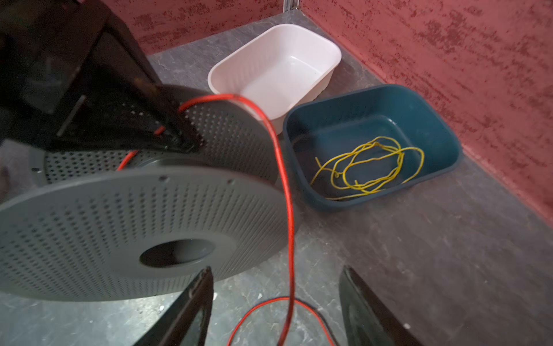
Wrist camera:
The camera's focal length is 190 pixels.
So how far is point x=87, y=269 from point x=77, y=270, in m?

0.005 meters

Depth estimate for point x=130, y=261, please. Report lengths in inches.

5.0 inches

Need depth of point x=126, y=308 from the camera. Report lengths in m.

0.240 meters

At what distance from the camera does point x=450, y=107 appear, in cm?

36.6 centimeters

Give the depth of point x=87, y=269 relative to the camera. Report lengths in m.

0.119 meters

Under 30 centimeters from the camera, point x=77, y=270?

yes

